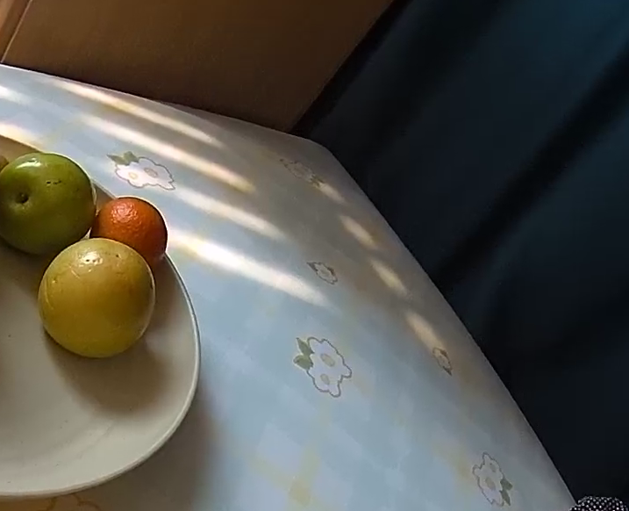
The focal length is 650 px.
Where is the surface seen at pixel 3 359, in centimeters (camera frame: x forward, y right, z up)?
(22.6, -11.7, -3.7)

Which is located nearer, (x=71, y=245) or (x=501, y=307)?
(x=71, y=245)

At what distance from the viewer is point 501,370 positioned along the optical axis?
2.055 ft

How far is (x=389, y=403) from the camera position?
0.39 metres

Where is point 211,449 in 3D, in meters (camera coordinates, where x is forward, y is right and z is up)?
(0.270, -0.043, -0.083)

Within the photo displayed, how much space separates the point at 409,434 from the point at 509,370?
0.27 meters

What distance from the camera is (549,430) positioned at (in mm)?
600

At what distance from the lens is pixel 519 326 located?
0.62m

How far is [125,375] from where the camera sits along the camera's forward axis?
25.8cm

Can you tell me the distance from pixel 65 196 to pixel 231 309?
12.3 cm

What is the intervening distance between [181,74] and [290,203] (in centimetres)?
15.8

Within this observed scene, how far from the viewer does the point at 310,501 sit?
0.28m

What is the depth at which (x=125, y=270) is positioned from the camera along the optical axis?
242 mm

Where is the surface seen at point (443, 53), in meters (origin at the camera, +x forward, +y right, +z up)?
(0.641, 0.137, 0.207)

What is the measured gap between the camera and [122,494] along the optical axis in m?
0.22

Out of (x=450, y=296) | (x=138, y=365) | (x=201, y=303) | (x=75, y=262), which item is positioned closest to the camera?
(x=75, y=262)

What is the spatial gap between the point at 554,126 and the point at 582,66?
0.07 m

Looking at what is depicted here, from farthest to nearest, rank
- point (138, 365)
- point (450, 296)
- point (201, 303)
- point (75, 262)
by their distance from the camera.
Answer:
point (450, 296)
point (201, 303)
point (138, 365)
point (75, 262)

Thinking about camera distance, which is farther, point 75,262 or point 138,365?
point 138,365

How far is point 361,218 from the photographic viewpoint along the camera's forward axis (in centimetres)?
59.4

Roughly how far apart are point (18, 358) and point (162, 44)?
36.3cm
